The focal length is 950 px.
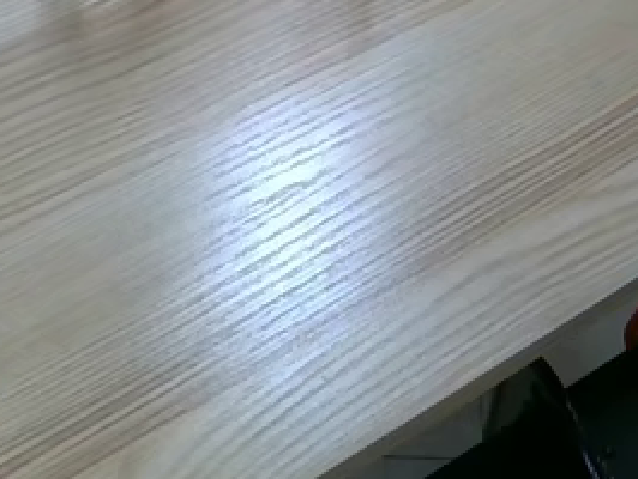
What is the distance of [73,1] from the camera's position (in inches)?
14.09

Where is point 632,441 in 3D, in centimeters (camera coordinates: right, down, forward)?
(16.4, 10.7, 49.3)

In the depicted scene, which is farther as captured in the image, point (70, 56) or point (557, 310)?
point (70, 56)

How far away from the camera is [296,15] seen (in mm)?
354

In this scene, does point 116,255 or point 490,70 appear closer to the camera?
point 116,255

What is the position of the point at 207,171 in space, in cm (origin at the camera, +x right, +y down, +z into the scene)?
(-3.7, -2.2, 31.3)

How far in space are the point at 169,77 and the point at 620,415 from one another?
0.310 meters

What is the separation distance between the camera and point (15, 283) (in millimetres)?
289

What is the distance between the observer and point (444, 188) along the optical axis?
31.0 cm

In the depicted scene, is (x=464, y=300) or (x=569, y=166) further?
(x=569, y=166)

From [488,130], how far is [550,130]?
21 mm

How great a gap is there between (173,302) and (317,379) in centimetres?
5.1

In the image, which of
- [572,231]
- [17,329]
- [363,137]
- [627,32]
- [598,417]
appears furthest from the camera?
[598,417]

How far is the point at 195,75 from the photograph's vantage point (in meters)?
0.337

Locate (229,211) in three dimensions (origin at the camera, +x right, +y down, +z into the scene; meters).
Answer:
(-0.029, -0.008, 0.304)

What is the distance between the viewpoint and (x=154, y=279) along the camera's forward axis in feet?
0.951

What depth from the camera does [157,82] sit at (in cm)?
33.5

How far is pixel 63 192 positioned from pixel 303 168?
0.079 metres

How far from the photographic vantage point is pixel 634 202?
307 millimetres

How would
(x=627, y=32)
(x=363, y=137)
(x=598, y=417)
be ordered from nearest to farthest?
(x=363, y=137)
(x=627, y=32)
(x=598, y=417)

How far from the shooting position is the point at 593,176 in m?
0.313

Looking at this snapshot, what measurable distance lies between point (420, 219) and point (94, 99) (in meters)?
0.121

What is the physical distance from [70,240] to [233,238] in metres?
0.052
